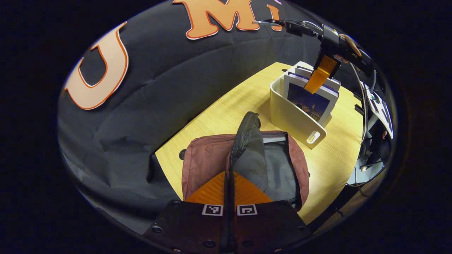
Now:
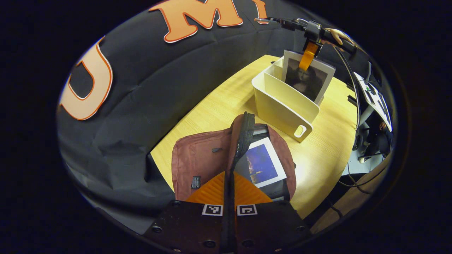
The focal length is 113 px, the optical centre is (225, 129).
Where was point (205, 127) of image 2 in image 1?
[216, 130]
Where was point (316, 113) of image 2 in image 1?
[328, 120]
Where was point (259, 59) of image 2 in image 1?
[270, 66]
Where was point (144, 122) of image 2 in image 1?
[154, 120]
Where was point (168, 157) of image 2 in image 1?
[174, 159]
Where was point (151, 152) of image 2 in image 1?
[156, 152]
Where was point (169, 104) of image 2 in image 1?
[182, 104]
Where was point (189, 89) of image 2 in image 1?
[203, 90]
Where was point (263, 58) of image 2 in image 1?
[274, 65]
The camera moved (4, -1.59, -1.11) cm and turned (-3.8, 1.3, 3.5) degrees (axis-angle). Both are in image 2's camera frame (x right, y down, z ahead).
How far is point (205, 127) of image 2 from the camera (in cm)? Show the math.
Match in image 1: (216, 130)
Lens distortion: small
With the camera's turn undone = (216, 130) rotated by (3.8, -1.3, -3.5) degrees = (213, 123)
Shift in x = 213 − 205 = 8 px, too small to triangulate
Depth by eye ≈ 51.3 cm
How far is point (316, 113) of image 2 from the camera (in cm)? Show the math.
Match in image 1: (328, 120)
Lens distortion: too large to triangulate
Depth by eye ≈ 28.8 cm
